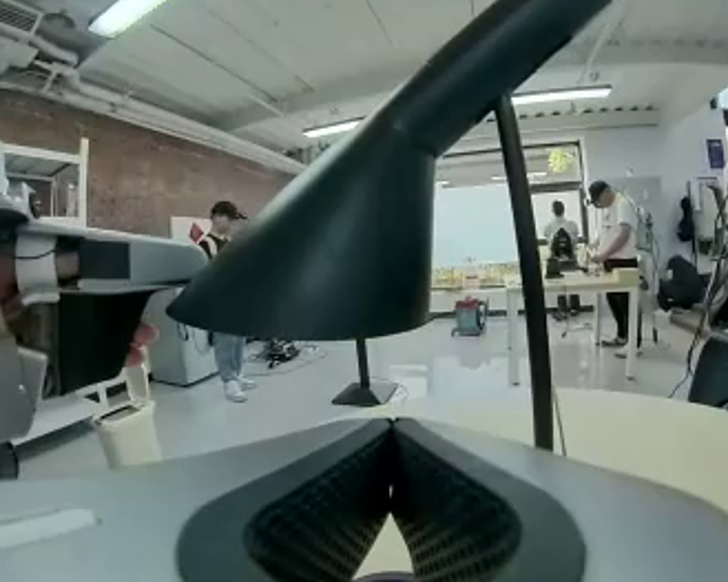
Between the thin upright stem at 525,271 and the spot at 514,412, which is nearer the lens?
The thin upright stem at 525,271.
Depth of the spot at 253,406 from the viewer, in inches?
Around 86.2 inches.
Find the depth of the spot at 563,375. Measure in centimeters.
I'd estimate 217.0 centimeters.
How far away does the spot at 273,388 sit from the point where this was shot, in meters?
Roughly 2.466 meters from the viewpoint.
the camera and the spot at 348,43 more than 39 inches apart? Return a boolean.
true
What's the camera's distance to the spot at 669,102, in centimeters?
Depth: 262.4 centimeters.
